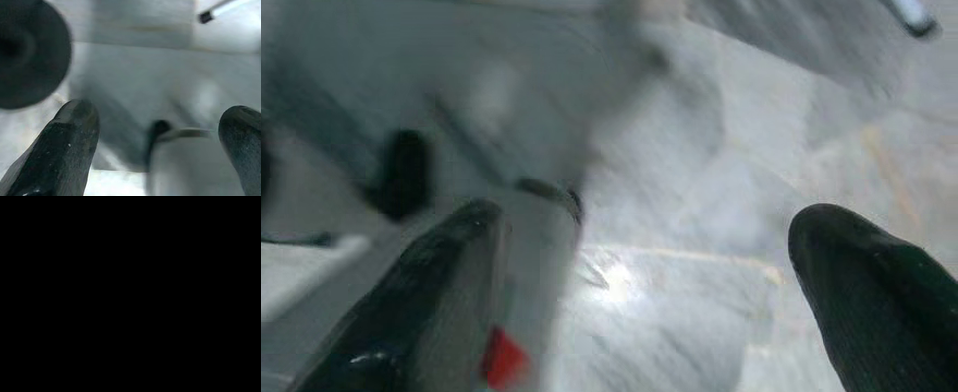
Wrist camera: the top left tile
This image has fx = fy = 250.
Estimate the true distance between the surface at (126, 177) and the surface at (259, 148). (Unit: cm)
59 cm.
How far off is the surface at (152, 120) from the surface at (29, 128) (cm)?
31 cm.
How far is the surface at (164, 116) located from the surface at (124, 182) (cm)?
19 cm.
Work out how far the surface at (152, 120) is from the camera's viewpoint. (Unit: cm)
64 cm.
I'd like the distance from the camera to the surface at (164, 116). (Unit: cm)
64 cm.
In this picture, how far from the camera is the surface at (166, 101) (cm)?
64 cm.
